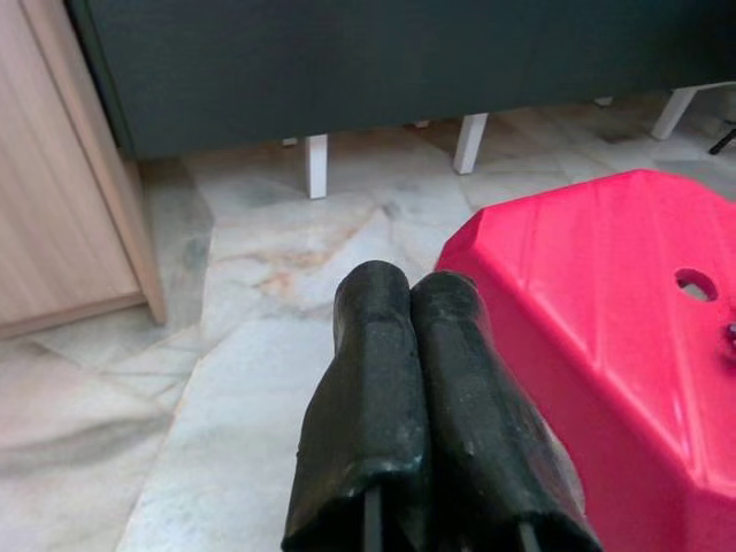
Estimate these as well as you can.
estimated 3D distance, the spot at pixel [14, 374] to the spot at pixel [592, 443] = 82.7 cm
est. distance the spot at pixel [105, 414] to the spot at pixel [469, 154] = 97.2 cm
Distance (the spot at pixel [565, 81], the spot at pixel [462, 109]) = 26.1 cm
